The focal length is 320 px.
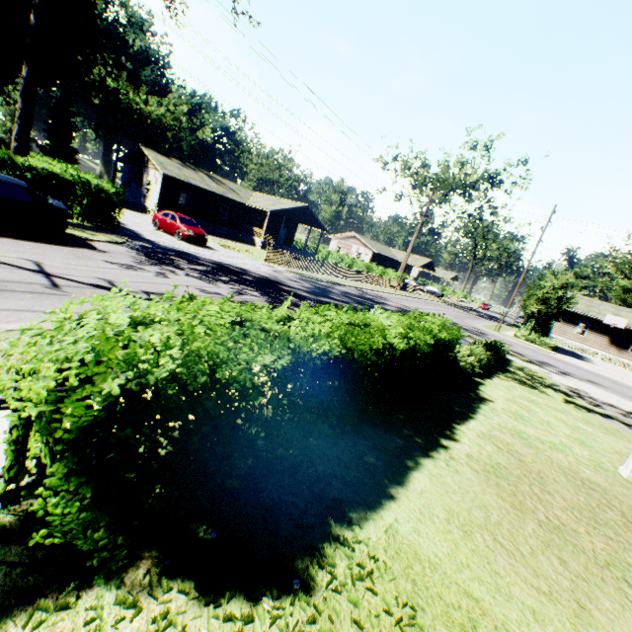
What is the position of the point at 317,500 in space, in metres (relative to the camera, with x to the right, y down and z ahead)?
(0.02, 2.09, 3.58)

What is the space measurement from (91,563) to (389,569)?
254 cm

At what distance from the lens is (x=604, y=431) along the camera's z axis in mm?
9867

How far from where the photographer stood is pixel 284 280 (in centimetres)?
1889

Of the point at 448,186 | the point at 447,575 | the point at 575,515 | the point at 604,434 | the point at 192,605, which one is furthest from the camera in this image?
the point at 448,186

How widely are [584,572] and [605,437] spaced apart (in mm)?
7498

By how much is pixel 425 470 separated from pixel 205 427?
371 centimetres

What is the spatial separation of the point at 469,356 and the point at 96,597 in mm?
11502

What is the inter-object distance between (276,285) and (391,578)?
14.3 metres

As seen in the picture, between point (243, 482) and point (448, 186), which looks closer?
point (243, 482)

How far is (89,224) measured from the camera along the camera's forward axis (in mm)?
16469

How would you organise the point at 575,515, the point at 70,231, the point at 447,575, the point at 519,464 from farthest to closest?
1. the point at 70,231
2. the point at 519,464
3. the point at 575,515
4. the point at 447,575

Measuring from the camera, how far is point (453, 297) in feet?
212

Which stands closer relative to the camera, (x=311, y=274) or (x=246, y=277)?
(x=246, y=277)

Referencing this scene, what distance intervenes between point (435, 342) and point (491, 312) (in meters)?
76.5

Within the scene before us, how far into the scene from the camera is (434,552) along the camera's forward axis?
11.2 feet

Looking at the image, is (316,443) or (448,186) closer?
(316,443)

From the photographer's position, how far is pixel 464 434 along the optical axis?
6453 millimetres

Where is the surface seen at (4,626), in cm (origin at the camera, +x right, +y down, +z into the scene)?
(-184, 184, 187)

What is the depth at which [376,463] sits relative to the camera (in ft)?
15.1

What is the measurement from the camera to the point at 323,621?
2463 mm

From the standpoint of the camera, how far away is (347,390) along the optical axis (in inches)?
171

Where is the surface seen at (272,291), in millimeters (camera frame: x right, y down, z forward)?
(-2019, -1111, 14516)
